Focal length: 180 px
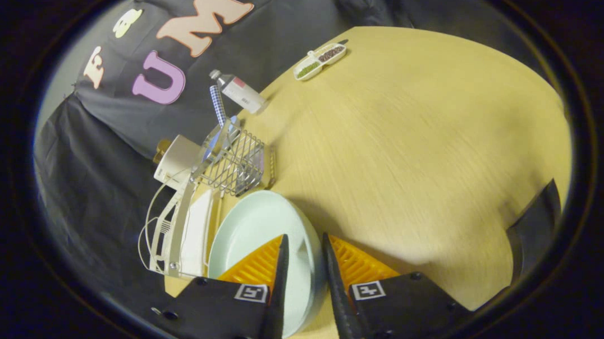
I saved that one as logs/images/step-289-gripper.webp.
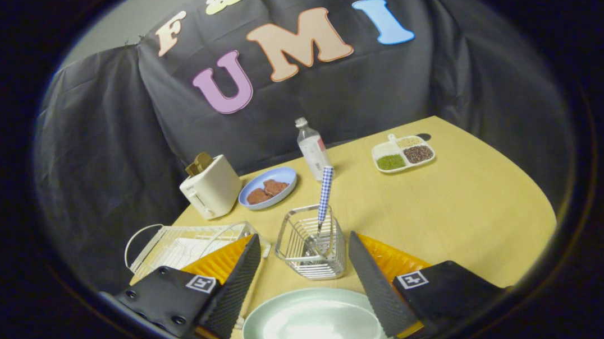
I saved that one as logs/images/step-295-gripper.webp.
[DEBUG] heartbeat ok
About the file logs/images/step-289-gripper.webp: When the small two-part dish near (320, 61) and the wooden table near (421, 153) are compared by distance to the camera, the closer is the wooden table.
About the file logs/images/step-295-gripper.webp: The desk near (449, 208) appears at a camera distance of twenty-four centimetres.
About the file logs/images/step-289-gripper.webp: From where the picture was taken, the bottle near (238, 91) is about forty-two centimetres away.
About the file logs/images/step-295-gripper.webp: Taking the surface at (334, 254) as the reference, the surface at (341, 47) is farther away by thirty-four centimetres.
